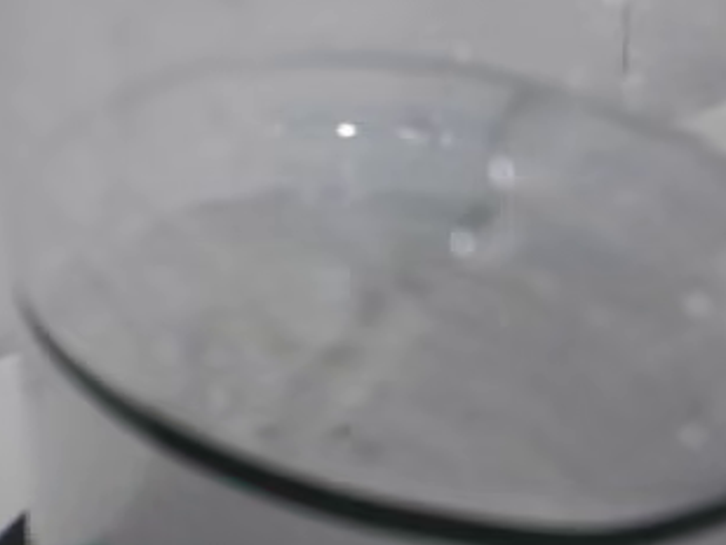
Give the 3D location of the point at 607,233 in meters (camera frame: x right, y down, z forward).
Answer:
(0.078, -0.012, 0.369)

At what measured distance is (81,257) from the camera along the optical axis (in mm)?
318

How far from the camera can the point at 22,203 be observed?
332 mm

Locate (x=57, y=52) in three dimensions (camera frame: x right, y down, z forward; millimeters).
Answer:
(-85, -61, 321)

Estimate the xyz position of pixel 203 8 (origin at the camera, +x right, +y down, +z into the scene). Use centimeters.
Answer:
(-4.6, -7.6, 33.2)

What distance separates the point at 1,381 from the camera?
340mm

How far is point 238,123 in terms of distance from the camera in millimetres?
341

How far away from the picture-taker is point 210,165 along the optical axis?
0.335 meters

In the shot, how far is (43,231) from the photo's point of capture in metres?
0.328

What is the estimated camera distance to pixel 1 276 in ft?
1.118

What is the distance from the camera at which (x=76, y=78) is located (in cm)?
32.6

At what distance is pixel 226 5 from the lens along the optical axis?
335 mm
